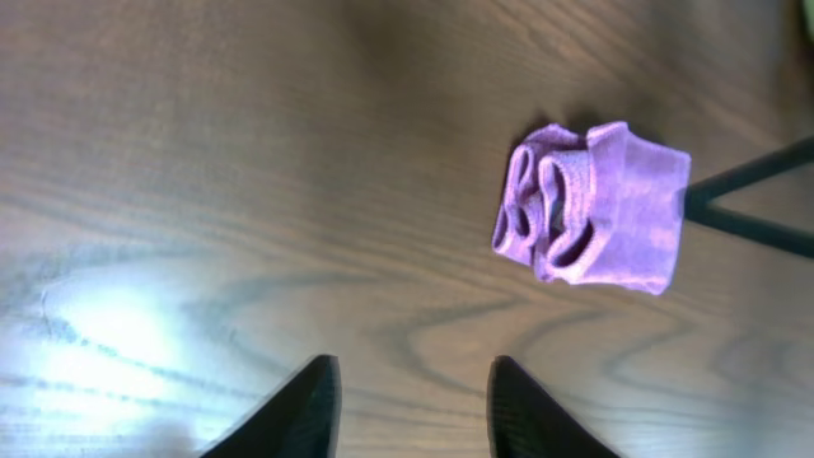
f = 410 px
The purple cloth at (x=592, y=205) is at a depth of 28 cm.
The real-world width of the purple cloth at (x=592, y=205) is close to 11 cm.
